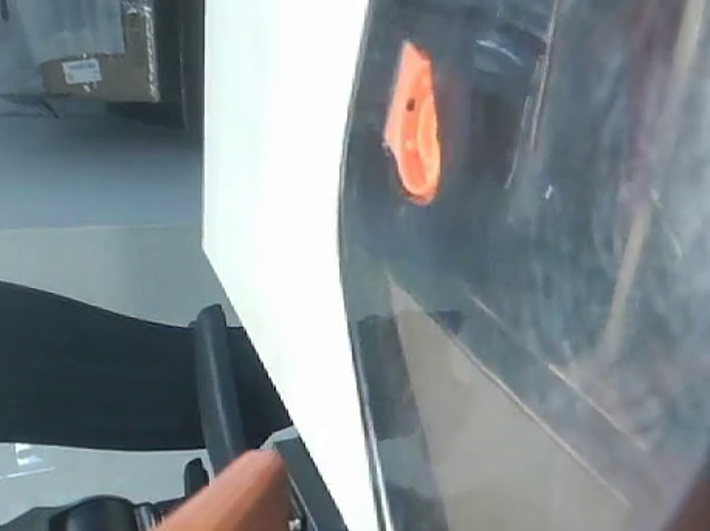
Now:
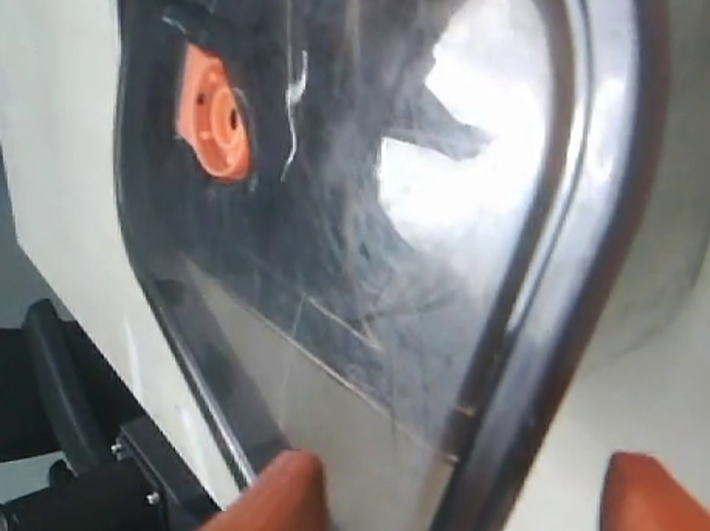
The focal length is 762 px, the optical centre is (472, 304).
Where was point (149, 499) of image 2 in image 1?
[290, 525]
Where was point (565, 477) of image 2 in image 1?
out of view
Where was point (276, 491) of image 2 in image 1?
on the gripper
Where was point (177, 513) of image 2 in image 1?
out of view
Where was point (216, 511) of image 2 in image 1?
out of view
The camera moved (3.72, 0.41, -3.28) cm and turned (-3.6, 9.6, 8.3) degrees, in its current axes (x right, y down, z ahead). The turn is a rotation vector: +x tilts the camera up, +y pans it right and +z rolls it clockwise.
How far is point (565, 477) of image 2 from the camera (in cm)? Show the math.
Same point in image 1: out of view, so can't triangulate
Depth ~ 23.7 cm
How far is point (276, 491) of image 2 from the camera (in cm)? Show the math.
Same point in image 1: it moves with the camera, so can't triangulate
Depth ~ 9.8 cm
